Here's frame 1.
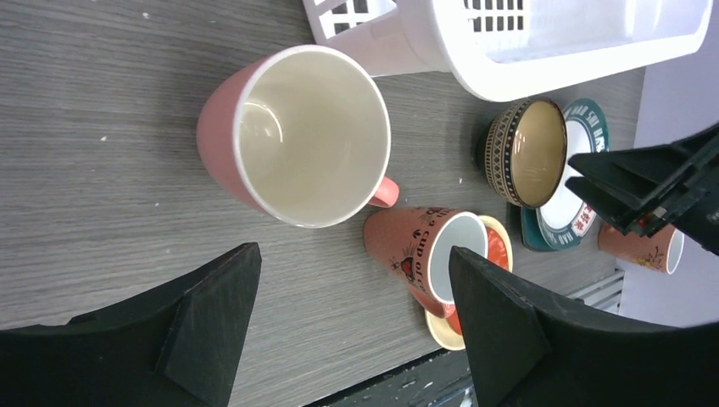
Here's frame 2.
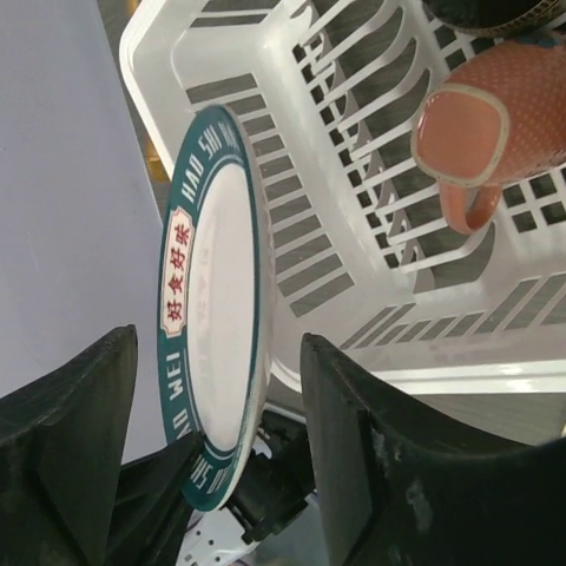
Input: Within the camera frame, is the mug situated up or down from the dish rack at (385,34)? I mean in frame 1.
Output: down
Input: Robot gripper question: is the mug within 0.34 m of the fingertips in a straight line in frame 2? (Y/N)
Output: Y
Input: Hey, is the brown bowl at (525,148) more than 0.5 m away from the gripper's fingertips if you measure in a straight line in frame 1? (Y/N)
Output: N
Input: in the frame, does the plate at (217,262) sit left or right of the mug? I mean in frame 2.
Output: left
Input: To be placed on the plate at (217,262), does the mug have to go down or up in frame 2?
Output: down
